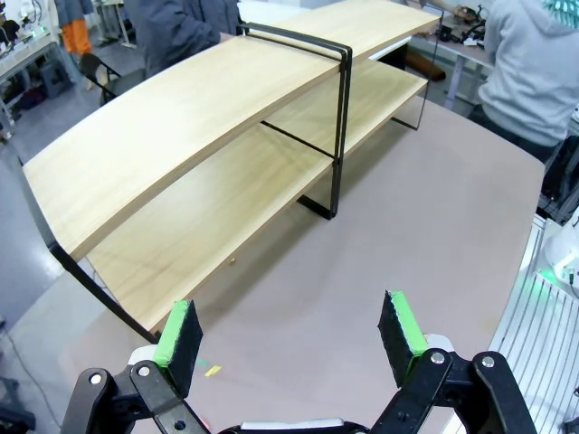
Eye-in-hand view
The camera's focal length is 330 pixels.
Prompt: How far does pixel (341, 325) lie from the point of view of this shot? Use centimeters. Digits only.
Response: 53.3

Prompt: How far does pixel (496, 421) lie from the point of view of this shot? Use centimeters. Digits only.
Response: 6.3

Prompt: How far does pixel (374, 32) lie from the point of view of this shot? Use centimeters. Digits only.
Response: 48.0

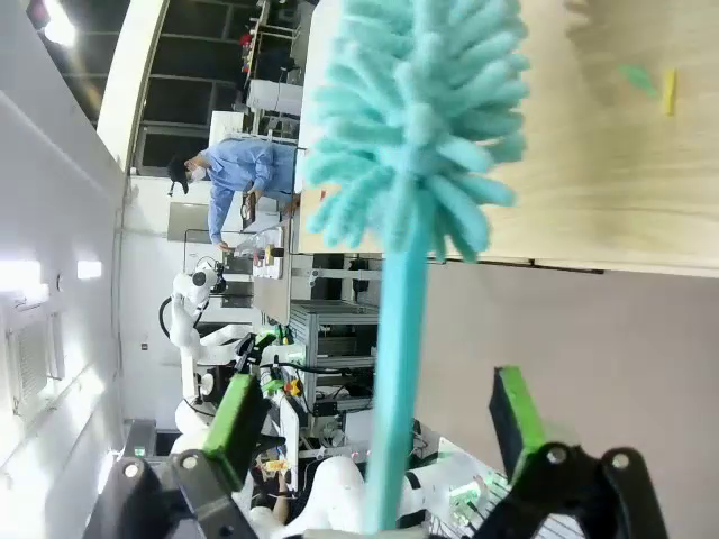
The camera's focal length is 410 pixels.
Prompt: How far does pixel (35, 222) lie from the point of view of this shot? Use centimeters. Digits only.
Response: 268.1

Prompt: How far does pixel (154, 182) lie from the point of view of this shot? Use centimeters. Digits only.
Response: 545.3

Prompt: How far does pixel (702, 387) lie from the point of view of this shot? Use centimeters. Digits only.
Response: 36.4

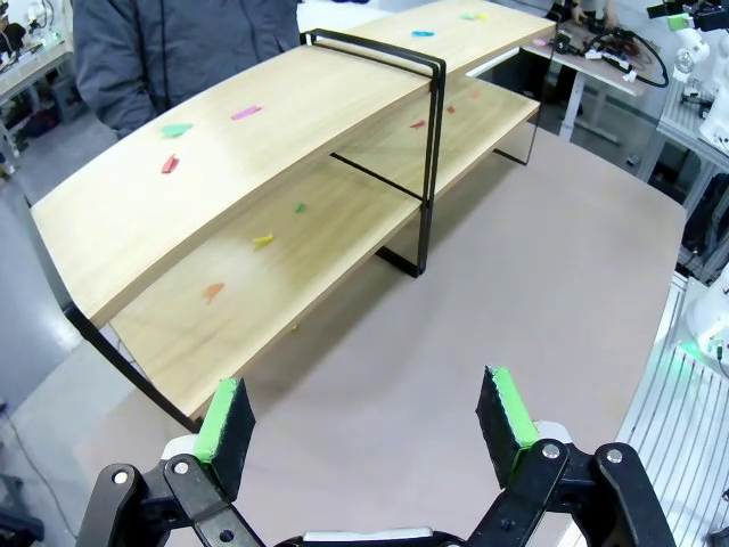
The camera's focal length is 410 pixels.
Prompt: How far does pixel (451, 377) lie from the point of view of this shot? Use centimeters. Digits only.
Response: 56.2

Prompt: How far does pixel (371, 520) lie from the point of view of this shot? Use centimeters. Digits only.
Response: 44.7

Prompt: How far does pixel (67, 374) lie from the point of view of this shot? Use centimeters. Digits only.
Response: 120.7

